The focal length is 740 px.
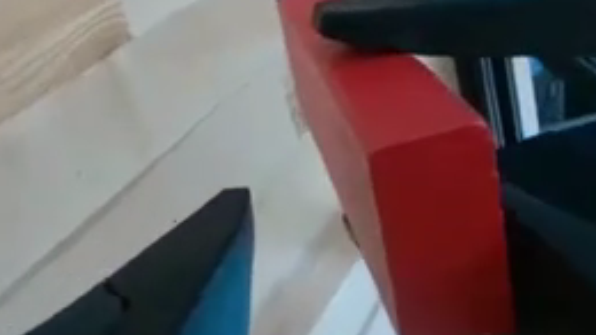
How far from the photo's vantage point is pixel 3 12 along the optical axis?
0.21 m

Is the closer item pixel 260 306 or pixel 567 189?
pixel 567 189

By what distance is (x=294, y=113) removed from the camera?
0.36m

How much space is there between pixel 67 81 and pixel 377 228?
17.5cm

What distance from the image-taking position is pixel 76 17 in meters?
0.24

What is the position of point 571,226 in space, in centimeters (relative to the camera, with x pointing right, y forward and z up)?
(3.3, 9.0, -0.7)

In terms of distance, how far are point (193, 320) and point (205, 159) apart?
231mm

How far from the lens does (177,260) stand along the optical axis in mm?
82

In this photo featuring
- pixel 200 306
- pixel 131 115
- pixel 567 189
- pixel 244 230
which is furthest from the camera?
pixel 131 115

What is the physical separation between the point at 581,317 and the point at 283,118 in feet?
0.90

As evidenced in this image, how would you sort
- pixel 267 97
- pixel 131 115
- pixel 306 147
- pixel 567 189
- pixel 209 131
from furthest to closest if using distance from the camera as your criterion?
pixel 306 147, pixel 267 97, pixel 209 131, pixel 131 115, pixel 567 189

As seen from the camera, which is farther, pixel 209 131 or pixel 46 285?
pixel 209 131

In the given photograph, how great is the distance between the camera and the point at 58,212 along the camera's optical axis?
238 millimetres

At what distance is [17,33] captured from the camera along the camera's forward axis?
220mm

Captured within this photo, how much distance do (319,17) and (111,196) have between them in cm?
15.8

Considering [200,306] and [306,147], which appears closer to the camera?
[200,306]

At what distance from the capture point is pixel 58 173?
0.776 ft

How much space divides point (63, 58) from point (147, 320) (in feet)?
0.60

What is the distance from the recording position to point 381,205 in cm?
8.6

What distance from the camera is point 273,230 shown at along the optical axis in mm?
345

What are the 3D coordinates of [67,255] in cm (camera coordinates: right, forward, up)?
(-7.4, 24.2, -2.8)

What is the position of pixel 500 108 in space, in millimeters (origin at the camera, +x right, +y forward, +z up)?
(156, 572, 46)
